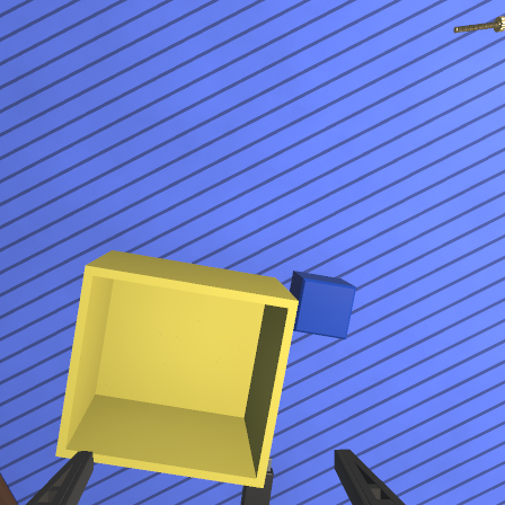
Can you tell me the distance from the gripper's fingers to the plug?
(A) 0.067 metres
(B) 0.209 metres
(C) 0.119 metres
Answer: (B) 0.209 metres
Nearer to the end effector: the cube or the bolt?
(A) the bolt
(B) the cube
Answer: (B) the cube
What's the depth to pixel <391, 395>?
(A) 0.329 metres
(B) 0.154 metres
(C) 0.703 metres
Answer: (A) 0.329 metres
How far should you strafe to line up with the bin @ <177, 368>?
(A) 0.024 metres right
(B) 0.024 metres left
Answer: (B) 0.024 metres left
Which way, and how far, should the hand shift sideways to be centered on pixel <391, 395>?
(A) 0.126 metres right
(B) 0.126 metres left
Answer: (A) 0.126 metres right
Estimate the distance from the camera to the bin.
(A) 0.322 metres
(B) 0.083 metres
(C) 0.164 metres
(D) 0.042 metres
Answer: (A) 0.322 metres
